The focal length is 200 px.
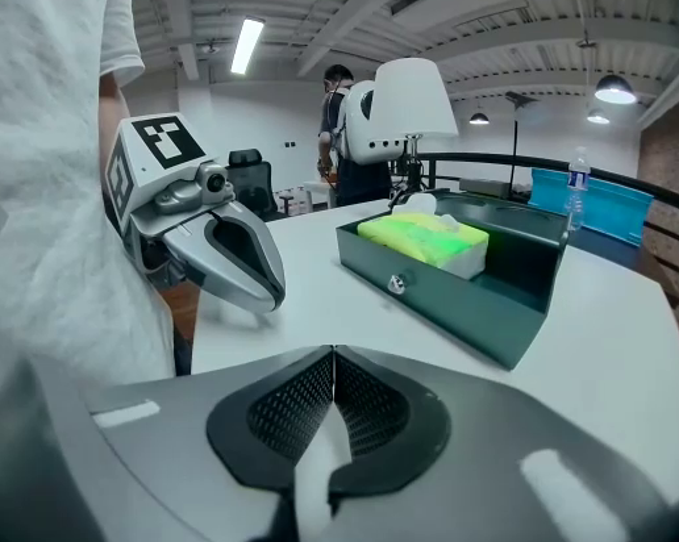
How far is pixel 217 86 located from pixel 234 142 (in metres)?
1.108

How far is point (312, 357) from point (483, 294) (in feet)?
0.389

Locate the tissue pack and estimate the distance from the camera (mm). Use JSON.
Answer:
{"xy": [424, 236], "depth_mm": 194}

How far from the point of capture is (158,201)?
0.107m

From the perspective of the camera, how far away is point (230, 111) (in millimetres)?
2501

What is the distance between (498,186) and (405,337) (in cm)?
98.6

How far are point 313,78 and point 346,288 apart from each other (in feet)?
14.925

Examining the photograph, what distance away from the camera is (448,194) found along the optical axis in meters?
0.350

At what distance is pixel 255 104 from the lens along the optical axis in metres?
2.640

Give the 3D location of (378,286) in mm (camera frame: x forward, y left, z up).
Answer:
(231, -45, -18)

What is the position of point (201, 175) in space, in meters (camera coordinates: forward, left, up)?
(0.130, 0.112, 0.075)

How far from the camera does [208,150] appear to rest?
0.137m

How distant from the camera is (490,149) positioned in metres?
3.576

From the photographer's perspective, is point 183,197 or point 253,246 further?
point 253,246

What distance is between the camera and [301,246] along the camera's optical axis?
36.4 centimetres

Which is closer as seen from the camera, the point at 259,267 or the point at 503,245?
the point at 259,267

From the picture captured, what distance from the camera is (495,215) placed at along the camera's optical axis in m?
0.225

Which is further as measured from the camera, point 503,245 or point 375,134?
point 375,134
